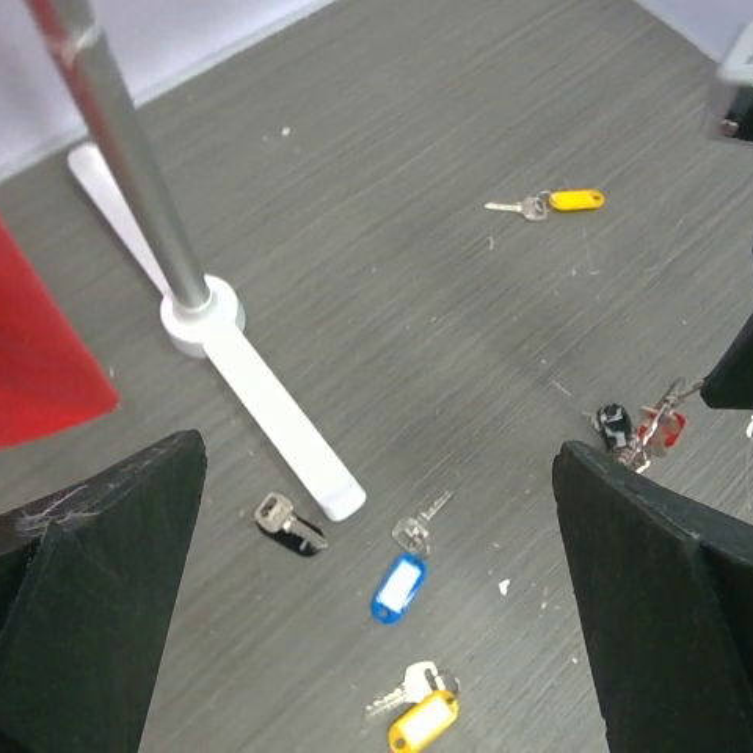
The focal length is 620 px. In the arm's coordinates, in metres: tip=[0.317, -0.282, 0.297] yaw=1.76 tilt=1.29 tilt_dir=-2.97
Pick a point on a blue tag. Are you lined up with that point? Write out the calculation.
Blue tag: pixel (402, 584)
Spot straight below the gripper: (360, 573)
Gap right in the picture ≈ 0.027 m
Gap up in the picture ≈ -0.006 m
Picture right, in the arm's axes = (cos(yaw), sin(yaw)) = (cos(1.76), sin(1.76)) = (-0.188, 0.982)
Picture up, in the arm's axes = (-sin(yaw), cos(yaw)) = (-0.982, -0.188)
Move = gap right * picture right + gap up * picture up = 0.027 * (-0.188, 0.982) + (-0.006) * (-0.982, -0.188) = (0.001, 0.028) m
Goal = tip + move = (0.317, -0.282) + (0.001, 0.028) = (0.318, -0.254) m
Distance to move = sqrt(0.001^2 + 0.028^2) = 0.028 m
Lined up (within 0.02 m)? 0.028 >= 0.02, so no
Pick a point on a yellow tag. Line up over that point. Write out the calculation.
Yellow tag: pixel (585, 200)
Spot straight below the gripper: (360, 573)
Gap right in the picture ≈ 0.187 m
Gap up in the picture ≈ 0.307 m
Picture right, in the arm's axes = (cos(yaw), sin(yaw)) = (cos(1.76), sin(1.76)) = (-0.188, 0.982)
Picture up, in the arm's axes = (-sin(yaw), cos(yaw)) = (-0.982, -0.188)
Move = gap right * picture right + gap up * picture up = 0.187 * (-0.188, 0.982) + 0.307 * (-0.982, -0.188) = (-0.337, 0.126) m
Goal = tip + move = (0.317, -0.282) + (-0.337, 0.126) = (-0.020, -0.156) m
Distance to move = sqrt((-0.337)^2 + 0.126^2) = 0.360 m
Lined up to begin with (within 0.02 m)? 0.360 >= 0.02, so no
